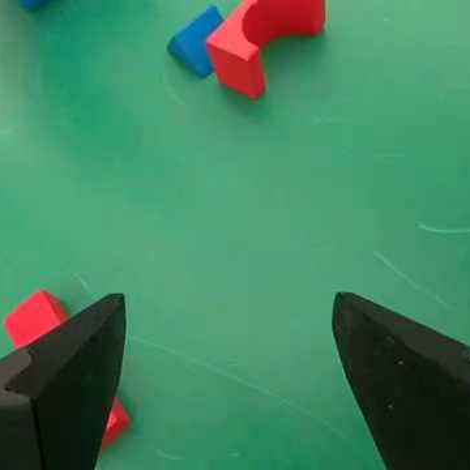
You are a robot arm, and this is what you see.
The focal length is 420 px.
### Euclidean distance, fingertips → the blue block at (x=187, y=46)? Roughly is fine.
The blue block at (x=187, y=46) sits 187 mm from the gripper's fingertips.

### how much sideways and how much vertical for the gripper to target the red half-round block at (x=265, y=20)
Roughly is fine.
Depth aside, aligning with the red half-round block at (x=265, y=20) needs a move of 32 mm to the right and 87 mm up.

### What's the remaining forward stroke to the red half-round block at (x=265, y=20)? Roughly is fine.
Along the tool axis, the red half-round block at (x=265, y=20) sits beyond the tool tip by 161 mm.

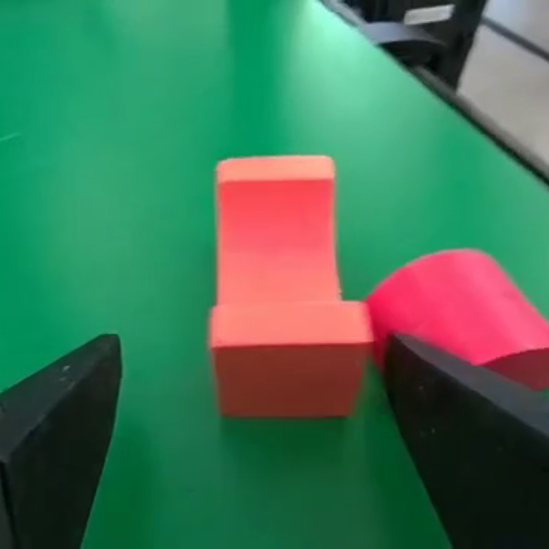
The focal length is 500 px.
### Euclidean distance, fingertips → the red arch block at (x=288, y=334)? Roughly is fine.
The red arch block at (x=288, y=334) sits 22 mm from the gripper's fingertips.

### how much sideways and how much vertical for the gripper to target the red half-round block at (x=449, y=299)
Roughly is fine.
Depth aside, aligning with the red half-round block at (x=449, y=299) needs a move of 41 mm to the right and 16 mm up.

